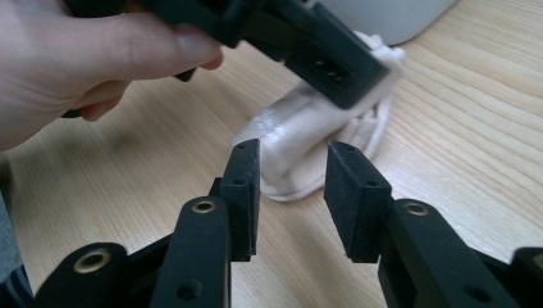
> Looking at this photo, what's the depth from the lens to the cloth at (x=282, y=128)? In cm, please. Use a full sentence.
As far as I can tell, the cloth at (x=282, y=128) is 12 cm from the camera.
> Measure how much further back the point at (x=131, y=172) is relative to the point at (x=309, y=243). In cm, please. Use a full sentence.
The offset in depth of the point at (x=131, y=172) relative to the point at (x=309, y=243) is 4 cm.
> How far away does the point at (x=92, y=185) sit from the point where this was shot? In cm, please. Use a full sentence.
The point at (x=92, y=185) appears at a camera distance of 16 cm.
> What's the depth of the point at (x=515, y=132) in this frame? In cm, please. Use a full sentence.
The z-distance from the camera to the point at (x=515, y=132) is 14 cm.
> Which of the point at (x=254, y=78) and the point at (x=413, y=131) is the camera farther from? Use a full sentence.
Comparing the point at (x=254, y=78) with the point at (x=413, y=131), the object at greater depth is the point at (x=254, y=78).
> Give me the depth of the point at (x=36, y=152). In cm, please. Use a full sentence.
Along the camera's viewing axis, the point at (x=36, y=152) is 18 cm out.
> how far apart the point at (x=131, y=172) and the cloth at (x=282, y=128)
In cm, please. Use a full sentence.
Taking depth into account, the point at (x=131, y=172) and the cloth at (x=282, y=128) are 10 cm apart.
